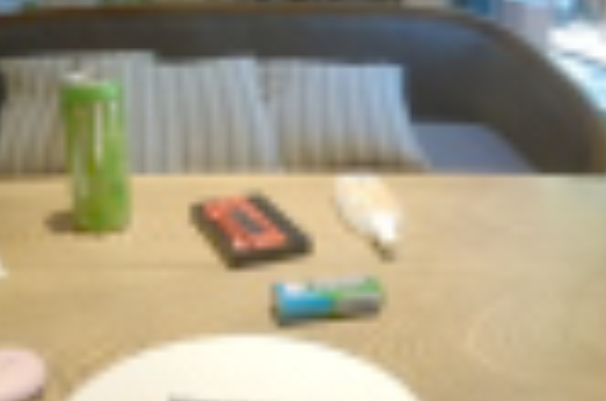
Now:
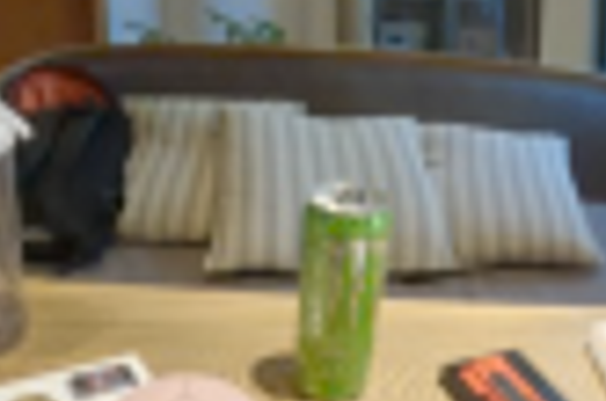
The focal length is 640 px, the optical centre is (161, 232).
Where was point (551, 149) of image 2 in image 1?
[383, 76]
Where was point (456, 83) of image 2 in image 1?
[293, 25]
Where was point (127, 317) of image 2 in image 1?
out of view
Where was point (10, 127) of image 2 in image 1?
out of view
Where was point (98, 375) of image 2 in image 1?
out of view
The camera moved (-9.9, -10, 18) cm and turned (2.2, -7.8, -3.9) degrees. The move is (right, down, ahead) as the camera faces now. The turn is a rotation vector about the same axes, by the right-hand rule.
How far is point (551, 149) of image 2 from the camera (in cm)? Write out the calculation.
Same point in image 1: (383, 76)
Lens distortion: too large to triangulate
Depth by eye ≈ 121.6 cm
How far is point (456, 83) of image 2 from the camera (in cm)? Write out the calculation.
Same point in image 1: (293, 25)
Lens distortion: too large to triangulate
Depth by eye ≈ 134.7 cm
